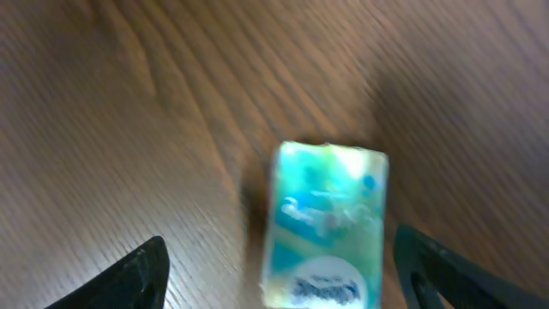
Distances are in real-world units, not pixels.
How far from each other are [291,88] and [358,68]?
1.71 inches

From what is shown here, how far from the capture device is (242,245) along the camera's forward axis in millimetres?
147

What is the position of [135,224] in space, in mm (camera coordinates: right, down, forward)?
(-71, 37, 145)

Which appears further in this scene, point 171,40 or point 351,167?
point 171,40

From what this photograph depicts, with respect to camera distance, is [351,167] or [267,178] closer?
[351,167]

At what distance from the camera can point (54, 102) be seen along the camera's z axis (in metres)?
0.151

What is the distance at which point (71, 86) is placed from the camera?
15.2cm

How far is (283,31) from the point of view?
168 millimetres

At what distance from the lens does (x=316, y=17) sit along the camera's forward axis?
6.72 inches

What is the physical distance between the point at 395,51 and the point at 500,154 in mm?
89

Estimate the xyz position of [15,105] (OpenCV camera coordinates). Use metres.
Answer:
(-0.139, -0.026, 0.149)

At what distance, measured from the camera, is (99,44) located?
157mm

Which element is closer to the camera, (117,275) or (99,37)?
(117,275)

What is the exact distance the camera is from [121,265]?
0.231 ft

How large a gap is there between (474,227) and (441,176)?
34 millimetres

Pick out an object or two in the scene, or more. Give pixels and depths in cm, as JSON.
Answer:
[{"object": "teal-and-white tissue pack", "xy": [326, 227], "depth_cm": 12.2}]

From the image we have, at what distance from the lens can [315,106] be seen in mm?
162

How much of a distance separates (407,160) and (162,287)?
0.141 m
